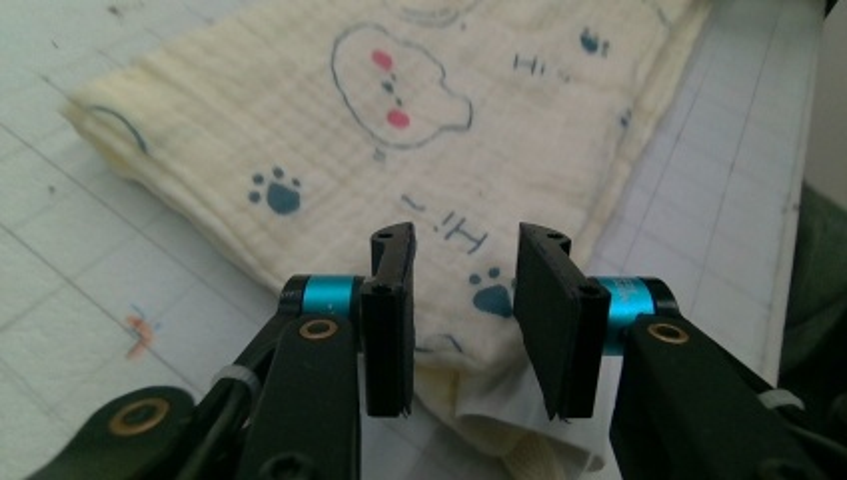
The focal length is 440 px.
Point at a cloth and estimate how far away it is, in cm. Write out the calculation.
Position in the image: (328, 121)
Edges: (67, 109), (597, 235)
Size in pixels = √((597 − 67)² + (235 − 109)²) = 545 px
Actual size ≈ 16.3 cm
Distance = focal length × actual size / size in pixels = 440 × 16.3 / 545 = 13.2 cm
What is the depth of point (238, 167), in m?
0.123
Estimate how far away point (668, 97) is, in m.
0.192
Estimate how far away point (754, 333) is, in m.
0.133
